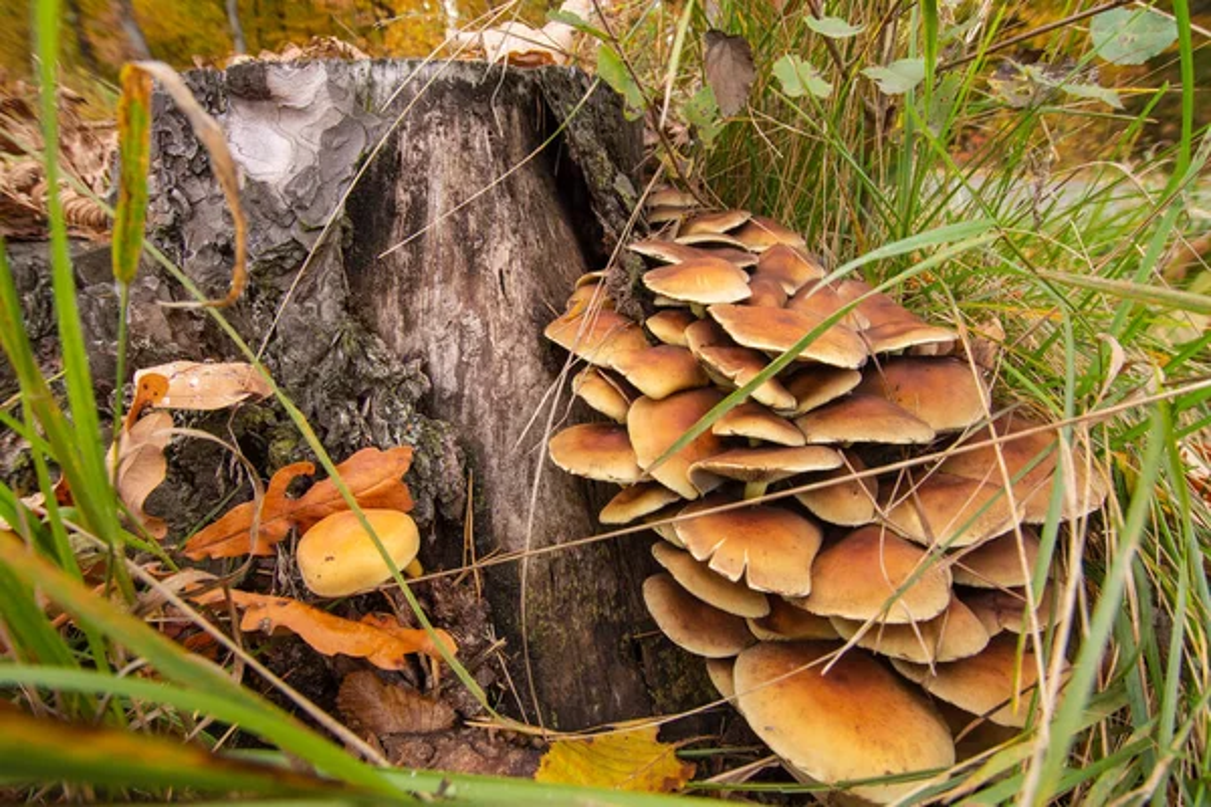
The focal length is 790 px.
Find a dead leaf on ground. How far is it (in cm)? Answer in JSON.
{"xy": [334, 630], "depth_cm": 27.6}
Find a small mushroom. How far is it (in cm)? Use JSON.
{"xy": [354, 551], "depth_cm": 27.6}
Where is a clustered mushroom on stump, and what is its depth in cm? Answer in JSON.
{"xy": [848, 547], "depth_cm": 30.0}
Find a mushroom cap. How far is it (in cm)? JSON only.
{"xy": [876, 580], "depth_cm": 28.1}
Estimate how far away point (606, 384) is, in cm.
34.1
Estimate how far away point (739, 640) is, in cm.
31.6
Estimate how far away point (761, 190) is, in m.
0.47
